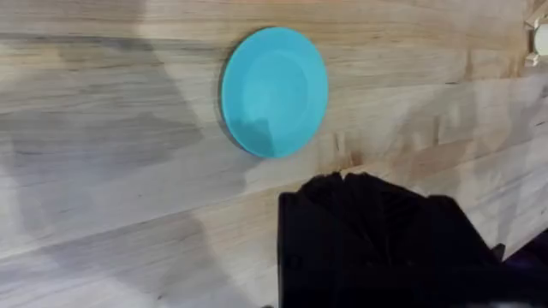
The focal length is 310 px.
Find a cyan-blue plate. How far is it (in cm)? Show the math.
Pixel: (275, 89)
Edges: (274, 27), (274, 156)
Size in the image = 156 - 27 = 129 px
Real size ~ 11.3 cm
Distance from the camera = focal length * real size / size in the image = 310 * 11.3 / 129 = 27.2 cm
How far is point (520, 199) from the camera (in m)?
0.732
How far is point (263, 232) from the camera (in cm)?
32.0
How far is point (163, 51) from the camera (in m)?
0.227
